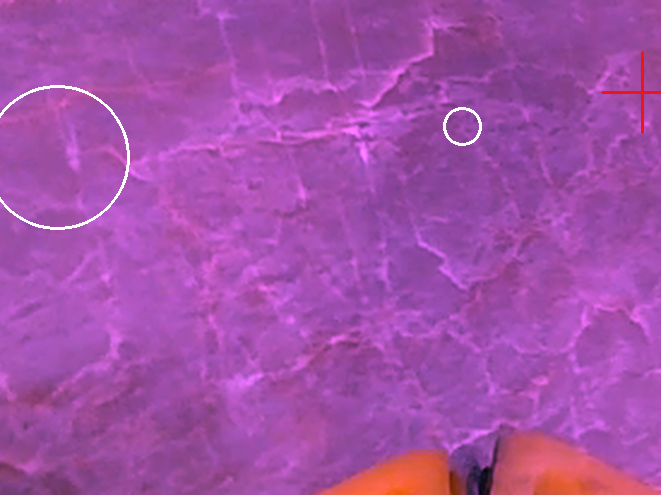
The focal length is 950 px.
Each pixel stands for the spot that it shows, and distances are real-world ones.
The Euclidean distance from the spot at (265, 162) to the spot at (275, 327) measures 0.9 inches.
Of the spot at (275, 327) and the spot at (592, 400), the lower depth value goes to the spot at (275, 327).
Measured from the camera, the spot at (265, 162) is 5.1 inches away.
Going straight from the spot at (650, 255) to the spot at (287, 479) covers 3.5 inches.
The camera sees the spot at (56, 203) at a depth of 4.5 inches.
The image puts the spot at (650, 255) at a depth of 7.1 inches.
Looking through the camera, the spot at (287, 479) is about 5.2 inches away.
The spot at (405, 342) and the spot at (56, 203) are 2.2 inches apart.
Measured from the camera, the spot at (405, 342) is 5.6 inches away.
